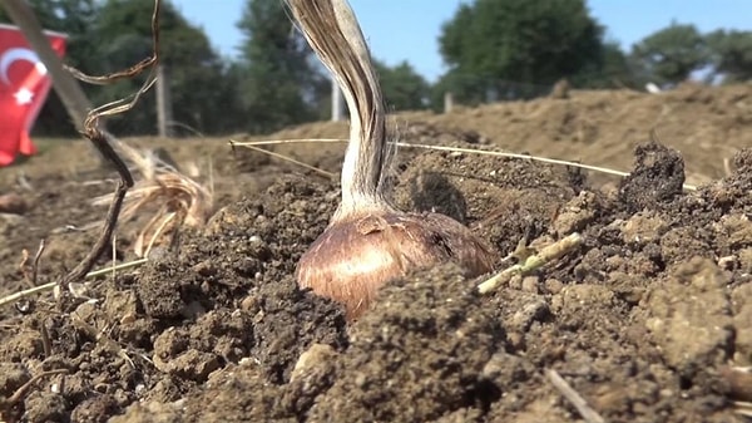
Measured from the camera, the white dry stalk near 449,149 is 56.4 cm away.
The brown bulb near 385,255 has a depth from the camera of 45.8 cm.
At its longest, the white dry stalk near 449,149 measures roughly 18.1 cm.
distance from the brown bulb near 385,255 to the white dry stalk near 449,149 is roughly 11.6 cm
